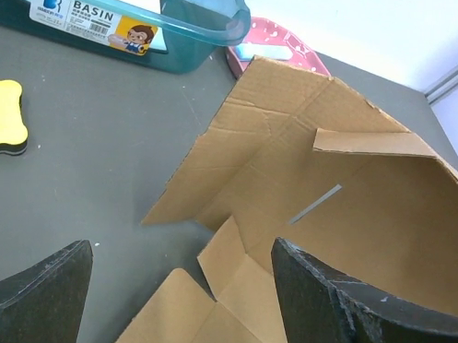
Moving the yellow sponge the least distance sideways to touch a side border, which border, right or left, would it touch? Answer in JSON. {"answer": "left"}
If you swept your gaze across the photo from one side edge to the other, which edge, right or left, should you start from to reach the yellow sponge as late as possible? Answer in JSON. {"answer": "right"}
